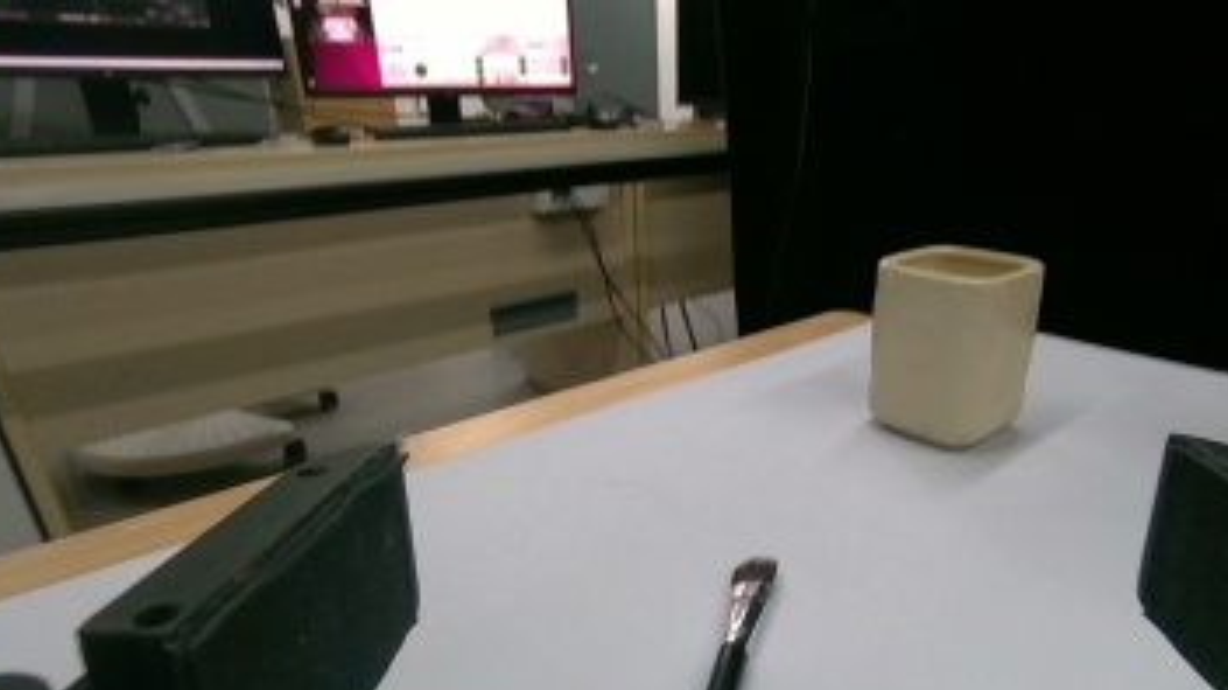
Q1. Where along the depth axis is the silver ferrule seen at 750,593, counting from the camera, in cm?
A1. The silver ferrule seen at 750,593 sits 32.8 centimeters from the camera.

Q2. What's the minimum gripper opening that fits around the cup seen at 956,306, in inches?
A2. For the cup seen at 956,306, the width is 3.8 inches.

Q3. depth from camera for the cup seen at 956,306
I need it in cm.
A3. The distance between the lens and the cup seen at 956,306 is 43.2 centimeters.

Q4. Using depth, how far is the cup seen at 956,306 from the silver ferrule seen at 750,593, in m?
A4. The distance separating the cup seen at 956,306 and the silver ferrule seen at 750,593 is roughly 0.214 meters.

